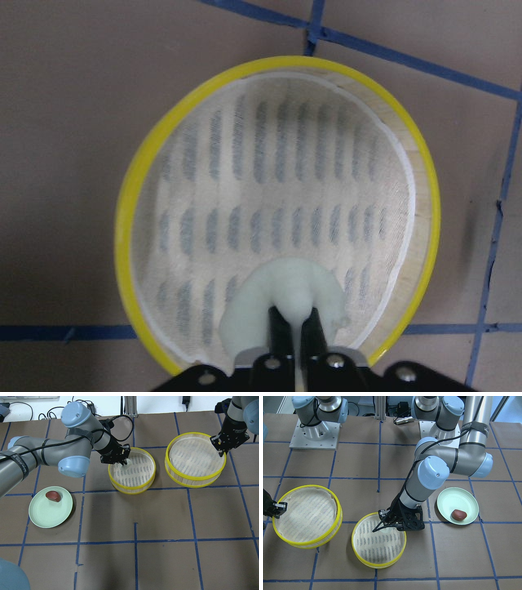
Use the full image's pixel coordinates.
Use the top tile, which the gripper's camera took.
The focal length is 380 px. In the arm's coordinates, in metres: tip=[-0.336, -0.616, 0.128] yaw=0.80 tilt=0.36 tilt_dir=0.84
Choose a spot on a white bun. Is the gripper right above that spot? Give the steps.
White bun: pixel (252, 307)
Going straight down, the gripper lands at: (242, 284)
Error right in the image ≈ -0.009 m (as if seen from straight overhead; perspective puts the point's pixel right of the landing spot)
Error up in the image ≈ 0.004 m
Image right, in the arm's axes = (cos(yaw), sin(yaw)) = (cos(0.80), sin(0.80)) = (0.697, 0.717)
Image up, in the arm's axes = (-sin(yaw), cos(yaw)) = (-0.717, 0.697)
Move = error right · image right + error up · image up = -0.009 · (0.697, 0.717) + 0.004 · (-0.717, 0.697) = (-0.009, -0.004) m
Target = tip + move = (-0.336, -0.616) + (-0.009, -0.004) = (-0.345, -0.620) m
Length of the move = √((-0.009)² + (-0.004)²) = 0.010 m
Lined up (within 0.02 m)? 0.010 < 0.02, so yes
